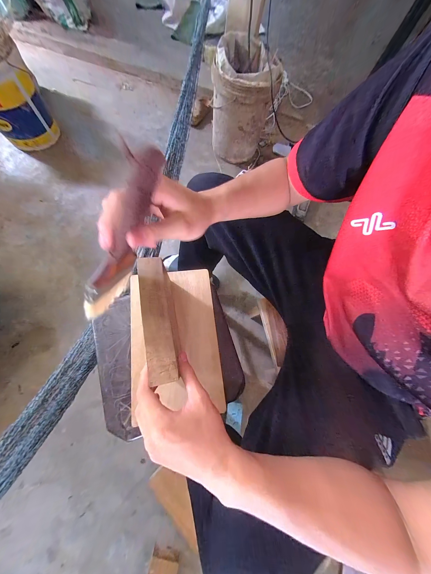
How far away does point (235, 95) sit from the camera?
2.568ft

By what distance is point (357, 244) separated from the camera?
0.904 feet

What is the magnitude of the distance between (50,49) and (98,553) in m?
2.659

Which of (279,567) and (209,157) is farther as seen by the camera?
(209,157)

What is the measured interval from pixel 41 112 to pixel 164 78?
765 mm

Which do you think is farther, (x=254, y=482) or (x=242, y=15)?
(x=242, y=15)

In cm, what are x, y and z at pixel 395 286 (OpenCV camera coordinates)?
(24.2, -0.1, 25.2)

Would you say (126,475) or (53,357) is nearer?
(126,475)

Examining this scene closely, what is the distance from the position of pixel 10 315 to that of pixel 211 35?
6.866ft

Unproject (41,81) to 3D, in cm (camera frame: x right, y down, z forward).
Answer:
(-110.4, -129.7, 116.9)

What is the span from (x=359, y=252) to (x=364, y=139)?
0.465 ft

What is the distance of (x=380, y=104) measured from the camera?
0.607 ft

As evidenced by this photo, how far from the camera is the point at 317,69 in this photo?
1411 millimetres

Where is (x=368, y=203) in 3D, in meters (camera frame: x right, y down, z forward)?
(0.185, -0.100, 0.227)

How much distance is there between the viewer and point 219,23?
1.336 m

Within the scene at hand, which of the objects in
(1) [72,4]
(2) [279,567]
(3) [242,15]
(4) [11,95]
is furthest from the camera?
(1) [72,4]

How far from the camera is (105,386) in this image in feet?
1.081

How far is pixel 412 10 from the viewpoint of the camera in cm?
55.6

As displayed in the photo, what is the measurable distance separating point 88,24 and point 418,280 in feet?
7.856

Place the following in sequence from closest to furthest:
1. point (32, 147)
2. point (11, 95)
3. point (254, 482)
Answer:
point (254, 482), point (11, 95), point (32, 147)

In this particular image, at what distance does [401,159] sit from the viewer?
186 mm

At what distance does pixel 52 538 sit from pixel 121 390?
746mm

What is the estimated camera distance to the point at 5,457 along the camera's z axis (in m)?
0.359
